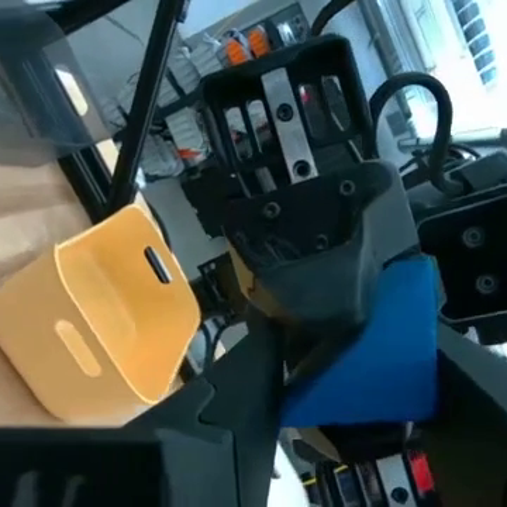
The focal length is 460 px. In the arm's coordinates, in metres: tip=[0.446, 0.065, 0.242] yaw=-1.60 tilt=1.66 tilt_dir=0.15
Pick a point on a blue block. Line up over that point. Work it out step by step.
Blue block: pixel (375, 387)
Where the gripper would land: left of the picture
Error right in the picture ≈ 0.003 m
Error up in the picture ≈ -0.027 m
Picture right, in the arm's axes = (cos(yaw), sin(yaw)) = (cos(-1.60), sin(-1.60)) = (-0.029, -1.000)
Picture up, in the arm's axes = (-sin(yaw), cos(yaw)) = (1.000, -0.029)
Move = error right * picture right + error up * picture up = 0.003 * (-0.029, -1.000) + (-0.027) * (1.000, -0.029) = (-0.027, -0.002) m
Goal = tip + move = (0.446, 0.065) + (-0.027, -0.002) = (0.419, 0.063) m
Distance to move = sqrt((-0.027)^2 + (-0.002)^2) = 0.027 m
Lined up to begin with (within 0.02 m)? 0.027 >= 0.02, so no
